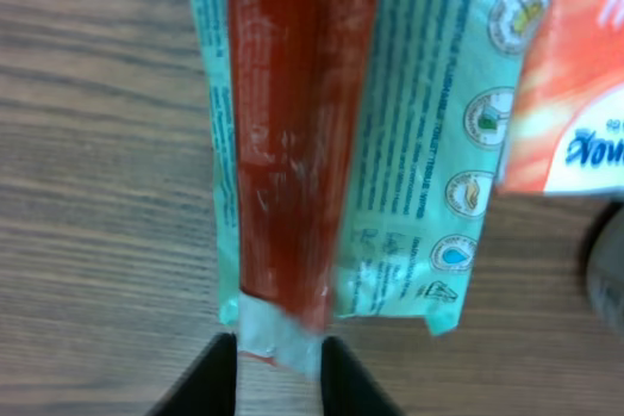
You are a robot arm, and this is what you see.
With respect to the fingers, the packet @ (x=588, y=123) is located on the right.
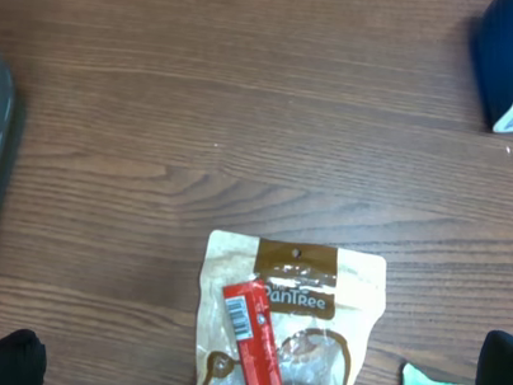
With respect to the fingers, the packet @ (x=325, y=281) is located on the right.
